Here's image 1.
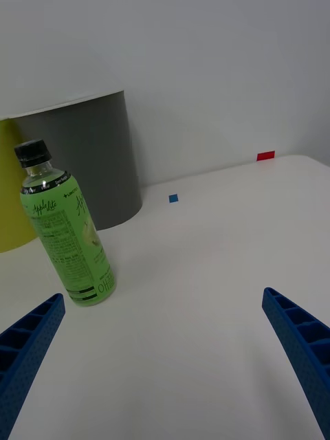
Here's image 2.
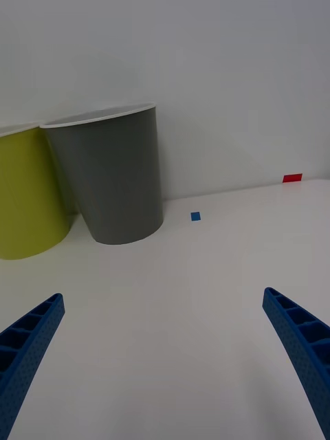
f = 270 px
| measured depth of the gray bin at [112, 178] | 443 millimetres. |
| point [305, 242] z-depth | 435 millimetres. |
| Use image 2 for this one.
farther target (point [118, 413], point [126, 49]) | Point [126, 49]. |
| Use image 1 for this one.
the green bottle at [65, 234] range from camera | 294 millimetres. |
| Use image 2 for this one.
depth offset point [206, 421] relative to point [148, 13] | -252 millimetres. |
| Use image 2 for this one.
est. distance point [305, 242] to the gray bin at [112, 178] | 329 millimetres. |
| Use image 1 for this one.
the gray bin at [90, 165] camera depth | 453 millimetres. |
